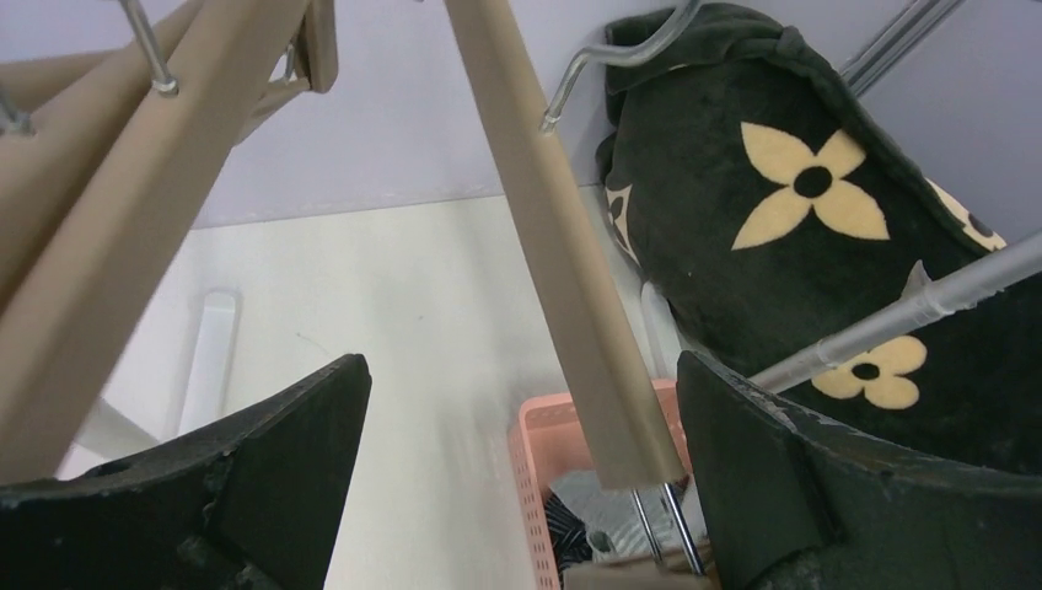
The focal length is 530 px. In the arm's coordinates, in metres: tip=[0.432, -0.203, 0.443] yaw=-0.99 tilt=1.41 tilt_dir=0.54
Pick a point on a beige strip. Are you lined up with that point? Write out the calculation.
Beige strip: pixel (135, 175)
Going straight down, the gripper lands at: (405, 532)
Gap right in the image ≈ -0.097 m
Gap up in the image ≈ 0.027 m
Image right, in the arm's axes = (cos(yaw), sin(yaw)) = (cos(-0.99), sin(-0.99)) = (0.549, -0.836)
Image up, in the arm's axes = (-sin(yaw), cos(yaw)) = (0.836, 0.549)
Move = gap right * image right + gap up * image up = -0.097 * (0.549, -0.836) + 0.027 * (0.836, 0.549) = (-0.031, 0.096) m
New position = tip + move = (0.432, -0.203) + (-0.031, 0.096) = (0.401, -0.107) m
Length of the move = sqrt((-0.031)^2 + 0.096^2) = 0.101 m
Lined up (within 0.02 m)? 0.101 >= 0.02, so no
